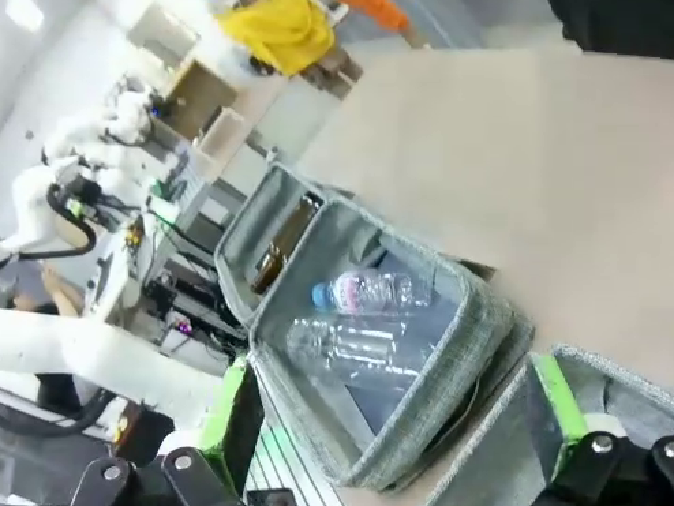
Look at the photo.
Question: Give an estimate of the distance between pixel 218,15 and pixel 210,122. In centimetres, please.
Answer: Best guess: 52.4cm.

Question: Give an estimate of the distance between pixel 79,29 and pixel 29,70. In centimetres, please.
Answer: Best guess: 66.0cm.

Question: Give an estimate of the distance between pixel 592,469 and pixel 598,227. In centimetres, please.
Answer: Best guess: 38.4cm.

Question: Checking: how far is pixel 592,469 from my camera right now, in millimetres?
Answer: Roughly 84mm from the viewpoint.

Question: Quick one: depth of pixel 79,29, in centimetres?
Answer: About 422.0cm from the camera.

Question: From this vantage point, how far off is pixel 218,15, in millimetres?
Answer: Around 2148mm.

